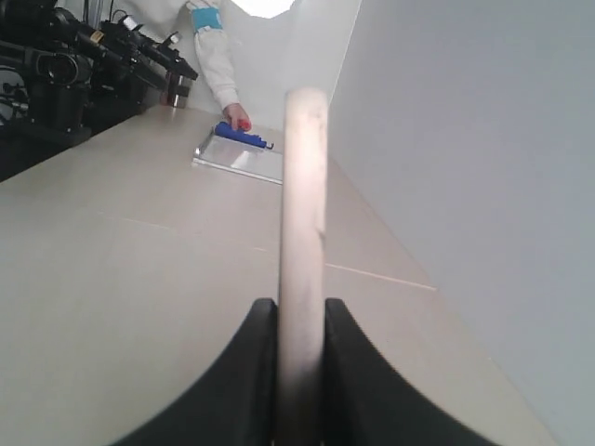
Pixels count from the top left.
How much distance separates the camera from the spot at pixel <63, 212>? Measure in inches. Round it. roughly 26 in
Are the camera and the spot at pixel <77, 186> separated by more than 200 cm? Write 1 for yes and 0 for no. 0
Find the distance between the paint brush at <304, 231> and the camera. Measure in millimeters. roughly 98 mm
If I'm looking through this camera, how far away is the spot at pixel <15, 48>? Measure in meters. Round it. roughly 0.93 m
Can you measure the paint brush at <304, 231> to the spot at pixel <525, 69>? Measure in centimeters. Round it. roughly 69 cm
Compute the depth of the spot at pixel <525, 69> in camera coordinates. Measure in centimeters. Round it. roughly 67 cm
